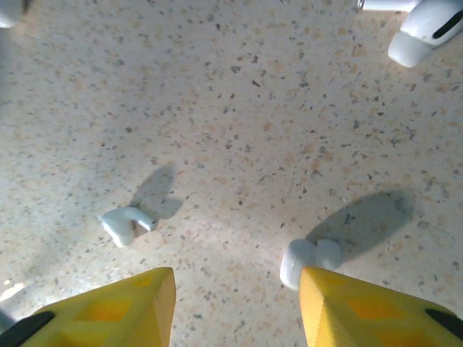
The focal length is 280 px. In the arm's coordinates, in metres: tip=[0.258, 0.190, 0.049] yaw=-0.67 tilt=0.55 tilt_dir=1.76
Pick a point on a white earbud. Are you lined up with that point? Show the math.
White earbud: pixel (435, 21)
Where the gripper would land: (273, 242)
Offset right in the picture ≈ 0.055 m
Offset up in the picture ≈ 0.080 m
Picture right, in the arm's axes = (cos(yaw), sin(yaw)) = (cos(-0.67), sin(-0.67)) = (0.784, -0.621)
Picture up, in the arm's axes = (-sin(yaw), cos(yaw)) = (0.621, 0.784)
Move = offset right × picture right + offset up × picture up = 0.055 × (0.784, -0.621) + 0.080 × (0.621, 0.784) = (0.093, 0.029) m
Target = tip + move = (0.258, 0.190) + (0.093, 0.029) = (0.351, 0.219) m
Distance to move = √(0.093² + 0.029²) = 0.097 m
Lined up (within 0.02 m)? 0.097 ≥ 0.02, so no
